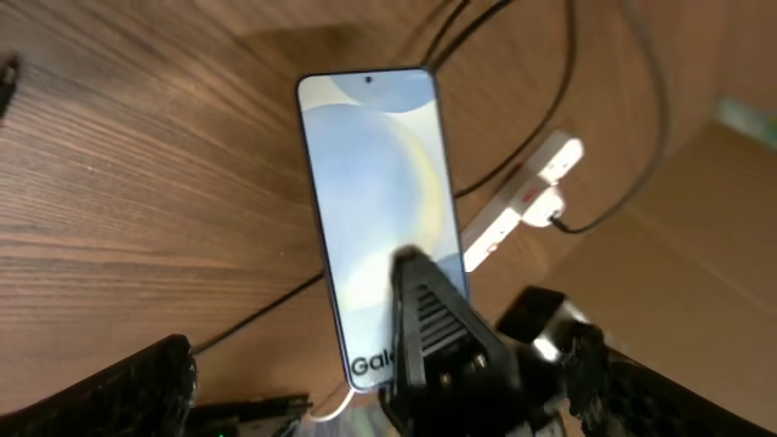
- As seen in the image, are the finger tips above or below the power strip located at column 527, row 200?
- below
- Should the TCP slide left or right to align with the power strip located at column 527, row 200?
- right
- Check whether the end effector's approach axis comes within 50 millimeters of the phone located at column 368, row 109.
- yes
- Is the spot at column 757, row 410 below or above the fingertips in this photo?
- below
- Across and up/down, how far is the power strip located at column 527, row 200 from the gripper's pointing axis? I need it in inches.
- right by 5.9 inches, down by 3.9 inches
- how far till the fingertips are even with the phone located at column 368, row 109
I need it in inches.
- ~5.0 inches
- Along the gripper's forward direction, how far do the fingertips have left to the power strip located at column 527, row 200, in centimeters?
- ~32.7 centimeters
